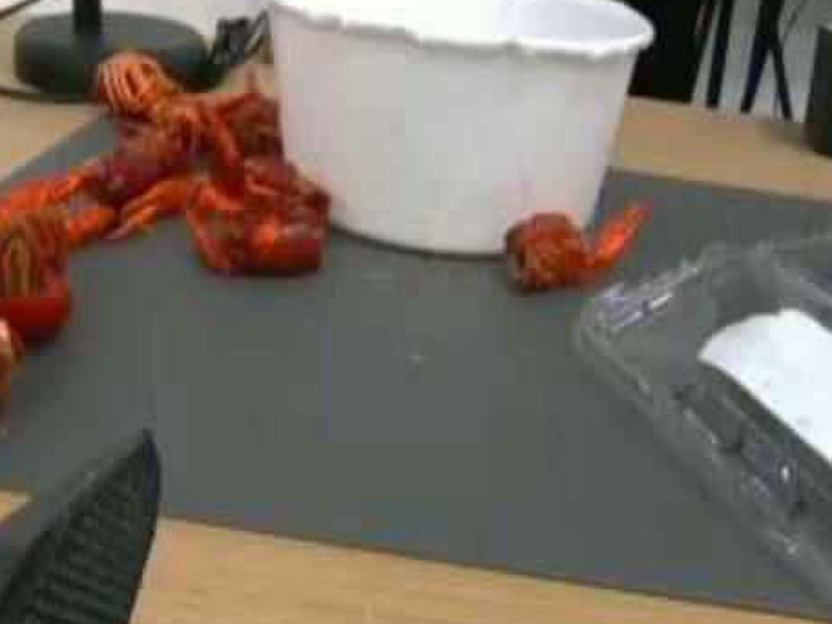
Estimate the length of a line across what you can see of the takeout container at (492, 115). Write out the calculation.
Real span ~ 17.8 cm
Edges: (278, 85), (614, 133)
Apparent span = sqrt((614 - 278)**2 + (133 - 85)**2) = 339 px
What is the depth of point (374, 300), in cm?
41.9
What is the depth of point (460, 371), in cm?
37.7
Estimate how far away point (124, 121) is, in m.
0.606
